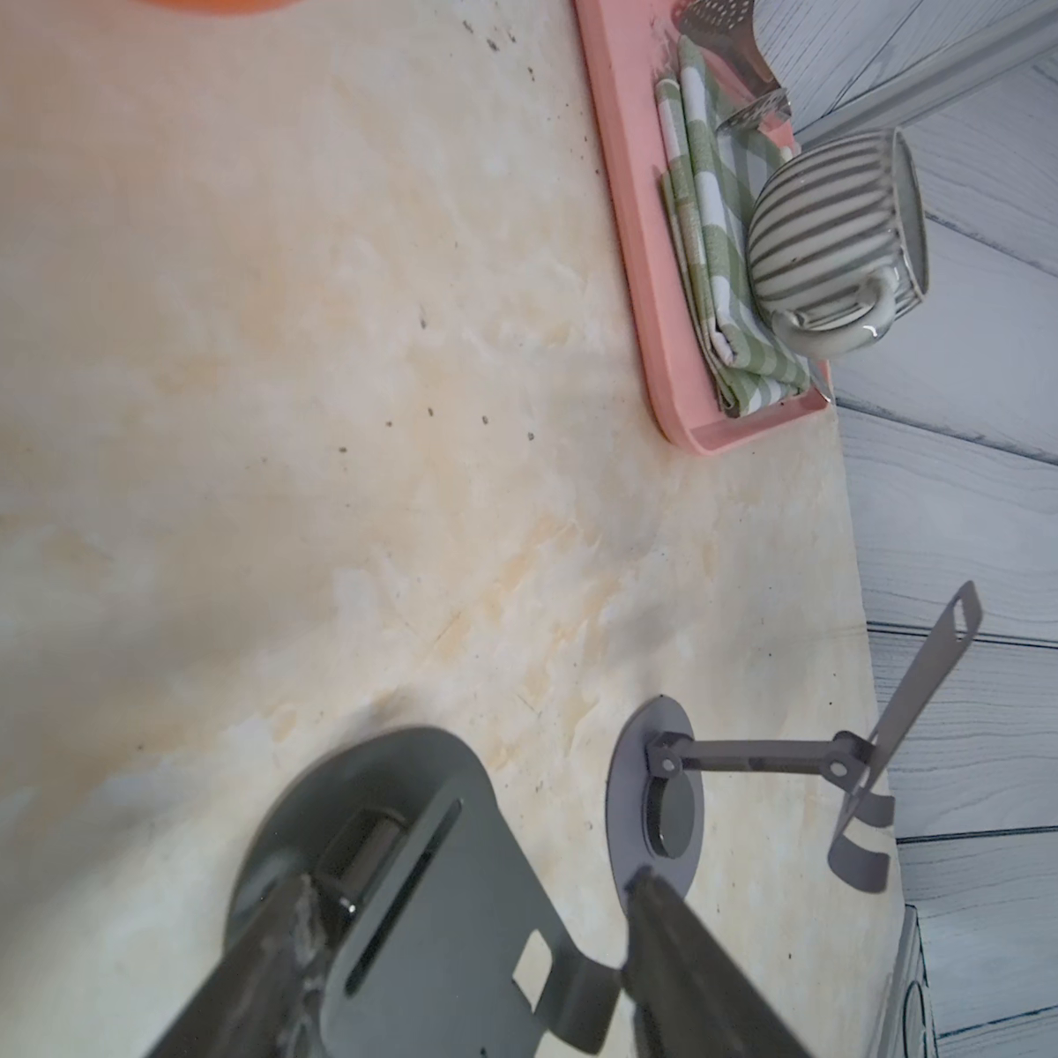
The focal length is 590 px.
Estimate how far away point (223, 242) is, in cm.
12.5
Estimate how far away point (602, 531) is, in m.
0.230
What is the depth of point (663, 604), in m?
0.263
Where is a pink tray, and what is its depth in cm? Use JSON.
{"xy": [628, 85], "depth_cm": 26.5}
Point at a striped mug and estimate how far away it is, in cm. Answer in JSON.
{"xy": [839, 270], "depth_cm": 30.2}
